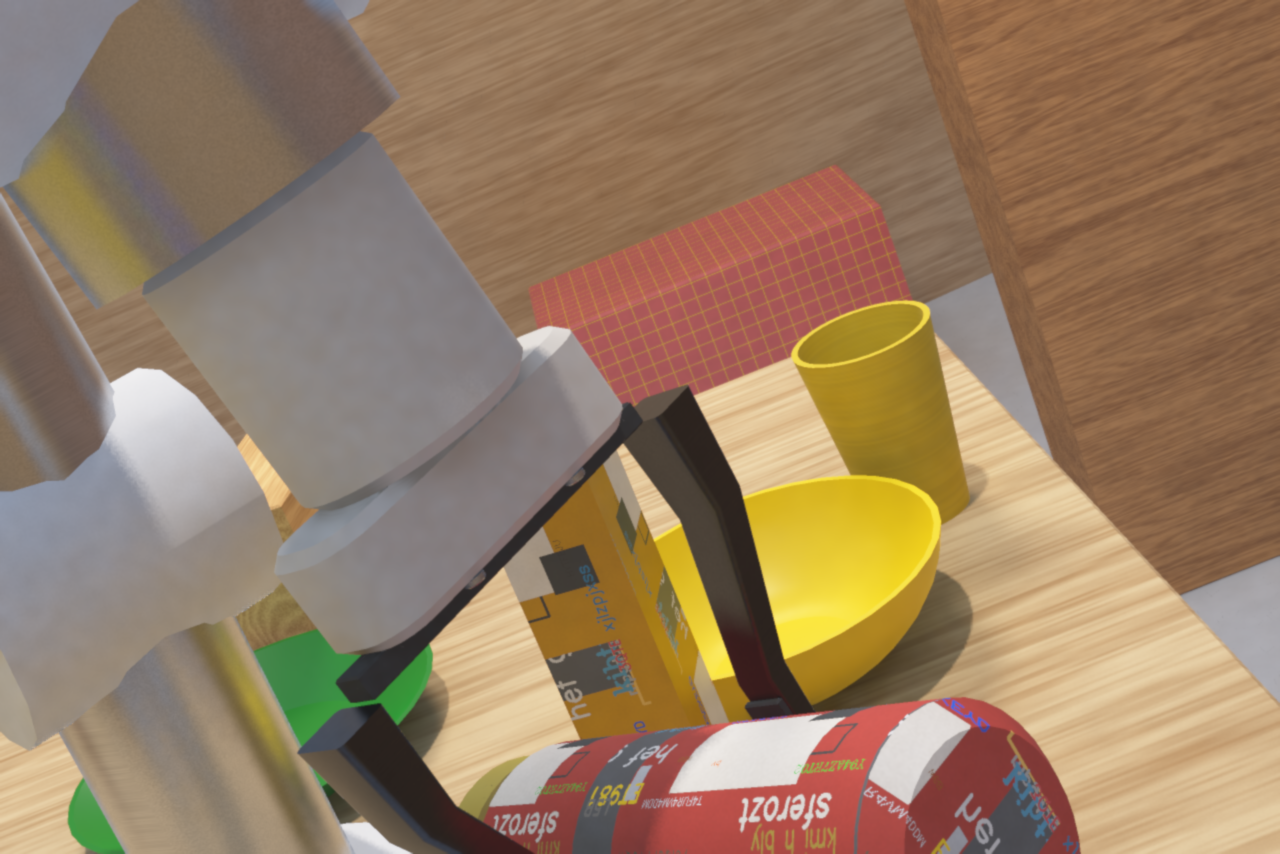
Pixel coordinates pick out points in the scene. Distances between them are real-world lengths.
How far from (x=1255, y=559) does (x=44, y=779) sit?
188.5 centimetres

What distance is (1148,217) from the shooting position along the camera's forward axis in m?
2.367

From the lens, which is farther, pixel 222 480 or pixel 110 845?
pixel 110 845

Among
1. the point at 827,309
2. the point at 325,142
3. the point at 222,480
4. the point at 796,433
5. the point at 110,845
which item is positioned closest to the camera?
the point at 325,142

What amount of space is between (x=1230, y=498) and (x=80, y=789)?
1.884 m

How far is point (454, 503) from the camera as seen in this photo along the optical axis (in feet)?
1.233

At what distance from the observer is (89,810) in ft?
2.983

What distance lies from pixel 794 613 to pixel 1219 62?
65.34 inches

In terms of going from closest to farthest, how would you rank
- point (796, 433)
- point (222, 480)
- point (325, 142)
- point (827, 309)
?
point (325, 142) → point (222, 480) → point (796, 433) → point (827, 309)

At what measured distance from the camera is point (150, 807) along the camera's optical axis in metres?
0.669

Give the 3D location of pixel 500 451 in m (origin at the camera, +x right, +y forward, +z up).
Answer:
(-0.028, 0.385, -0.005)

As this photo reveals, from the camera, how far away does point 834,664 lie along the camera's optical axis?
2.463 feet

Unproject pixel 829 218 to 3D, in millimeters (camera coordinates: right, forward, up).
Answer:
(312, 3197, 343)

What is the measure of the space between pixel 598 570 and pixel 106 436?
17.1 centimetres

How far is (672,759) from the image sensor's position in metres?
0.410

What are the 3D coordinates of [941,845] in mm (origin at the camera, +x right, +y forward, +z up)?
(55, 357, -77)

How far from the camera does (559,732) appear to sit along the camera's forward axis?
85.5cm

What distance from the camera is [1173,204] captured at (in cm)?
236.5

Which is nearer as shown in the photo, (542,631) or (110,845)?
(542,631)

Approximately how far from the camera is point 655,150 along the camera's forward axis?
144.35 inches

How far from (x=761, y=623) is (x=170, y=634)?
0.956 ft

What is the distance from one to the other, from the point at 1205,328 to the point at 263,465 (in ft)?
5.424
